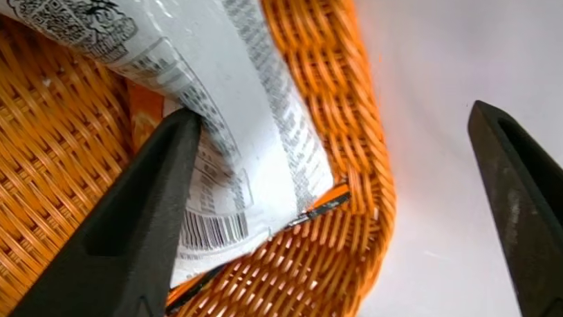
What's the depth of the orange snack bag at [173, 16] in this frame? A rough figure will do. Seen from the camera, the orange snack bag at [173, 16] lies at a depth of 5 in.
How far apart are point [525, 263] and the orange snack bag at [173, 16] in real space, point to point? A rough figure will do. A straight line from point [525, 263] to the orange snack bag at [173, 16] would be 4 in long.
At what distance from the camera does point [511, 57] appear? A rough figure will do. The range from the camera to point [511, 57] is 8 in.
Estimate how far from the lens point [173, 1] is. A rough figure will do. The distance between the lens and point [173, 1] is 5 in.
Given point [329, 253] and point [539, 241], return the one closer to the camera. Comparing point [329, 253] with point [539, 241], the nearer to the camera is point [539, 241].
Given 3.6 in, is point [107, 169] nearer the camera than that? No.
is point [525, 263] closer than 1 in to the camera No.
Judging from the image, how far is point [511, 57] from point [107, 169]? A rough figure will do. A string stretched from point [511, 57] to point [107, 169] would measure 8 in.
